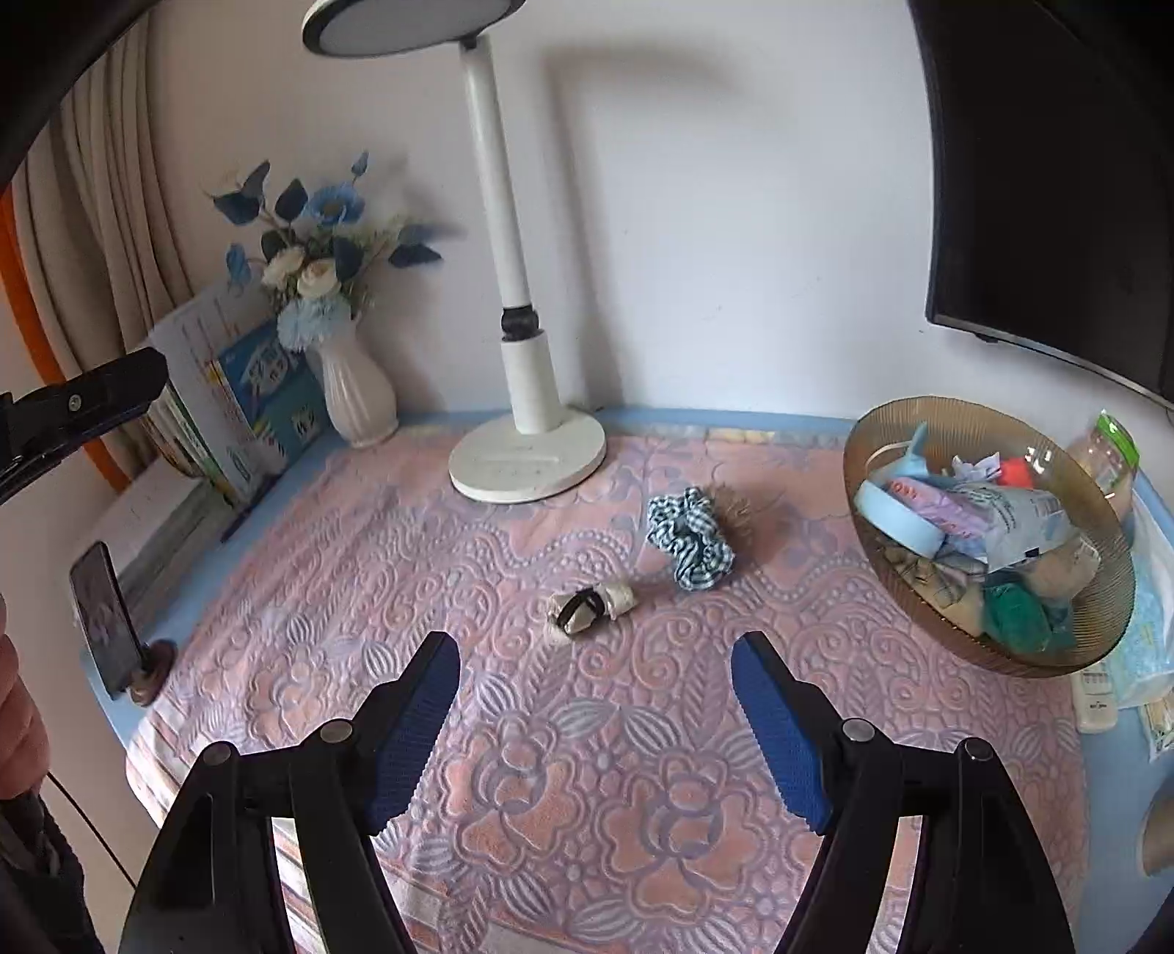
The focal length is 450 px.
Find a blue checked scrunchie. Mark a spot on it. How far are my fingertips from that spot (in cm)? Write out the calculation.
Where the fingertips would meet: at (596, 644), depth: about 12.9 cm
Blue checked scrunchie: at (682, 525), depth: about 31.3 cm
Ahead = object depth - fingertip depth = 31.3 - 12.9 = 18.4 cm
Right of the fingertips: about 6.2 cm
Down from the fingertips: about -3.3 cm
Straight-line distance = sqrt(ahead^2 + right^2 + down^2) = sqrt(18.4^2 + 6.2^2 + (-3.3)^2) = 19.7 cm
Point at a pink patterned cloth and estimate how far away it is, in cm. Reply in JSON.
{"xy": [596, 803], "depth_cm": 20.7}
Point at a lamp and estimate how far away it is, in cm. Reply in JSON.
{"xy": [536, 452], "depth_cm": 42.5}
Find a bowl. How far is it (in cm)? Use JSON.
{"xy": [963, 428], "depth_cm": 29.7}
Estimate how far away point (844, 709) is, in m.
0.215
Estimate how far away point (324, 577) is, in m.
0.357
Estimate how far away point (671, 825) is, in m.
0.192
